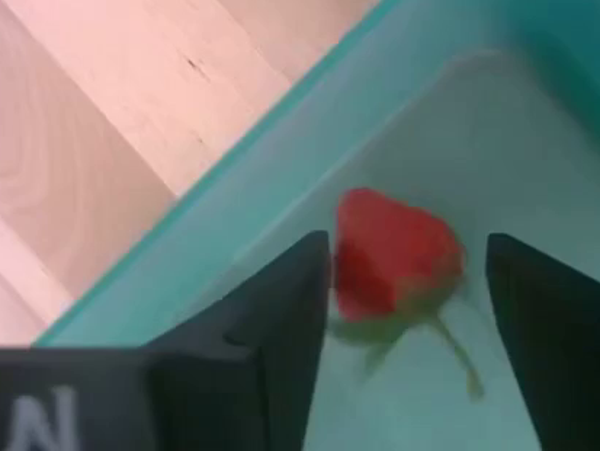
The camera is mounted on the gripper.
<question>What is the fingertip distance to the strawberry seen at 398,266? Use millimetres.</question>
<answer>13 mm</answer>
